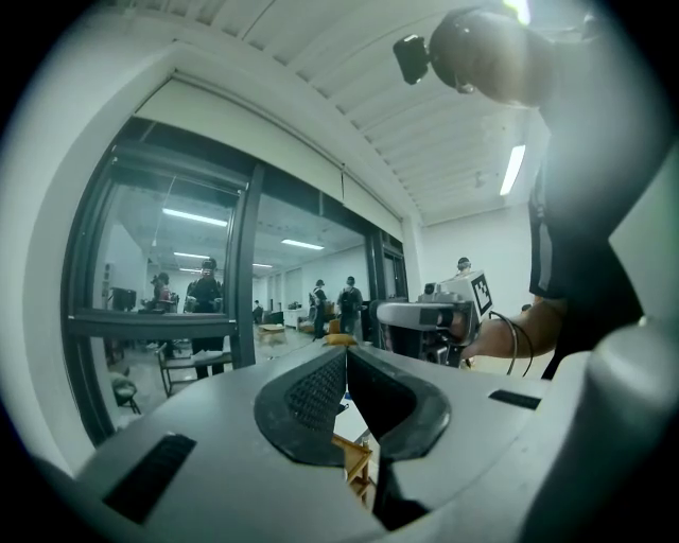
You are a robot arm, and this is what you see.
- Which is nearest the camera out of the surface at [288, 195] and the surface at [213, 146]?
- The surface at [213, 146]
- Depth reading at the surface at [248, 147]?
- 0.79 m
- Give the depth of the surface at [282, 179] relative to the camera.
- 1.08 m
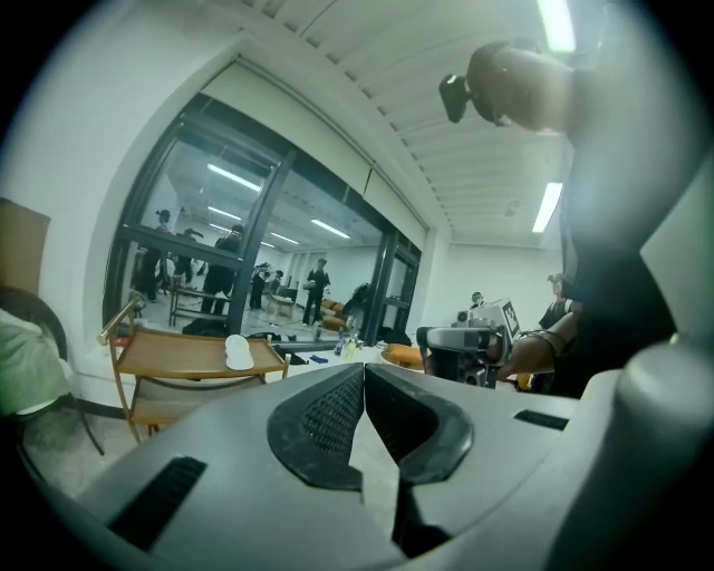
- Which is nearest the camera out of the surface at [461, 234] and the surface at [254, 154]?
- The surface at [254, 154]
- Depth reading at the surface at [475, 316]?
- 0.26 m
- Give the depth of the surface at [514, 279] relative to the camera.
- 2.48 m
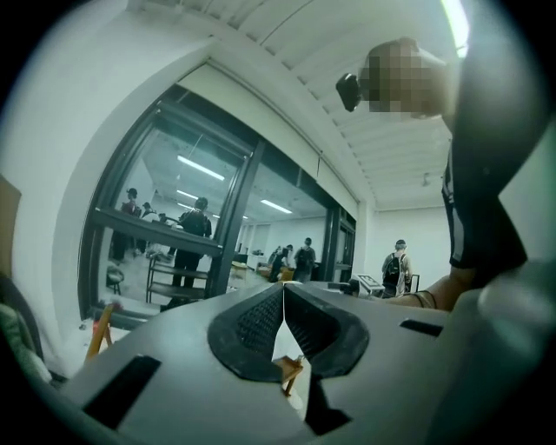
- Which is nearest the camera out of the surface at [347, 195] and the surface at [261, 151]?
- The surface at [261, 151]
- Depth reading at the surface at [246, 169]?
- 0.99 m
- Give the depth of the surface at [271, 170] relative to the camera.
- 1.53 m
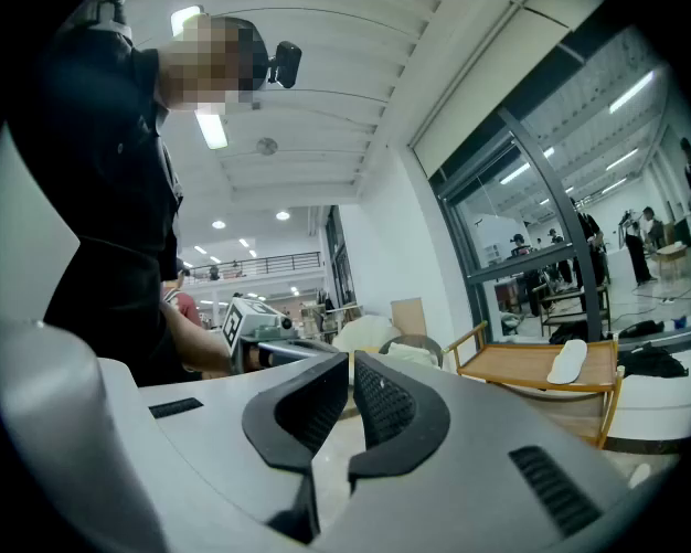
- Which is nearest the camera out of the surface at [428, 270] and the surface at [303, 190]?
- The surface at [428, 270]
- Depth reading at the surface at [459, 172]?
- 1.06 m
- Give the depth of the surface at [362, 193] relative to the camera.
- 2.35 m
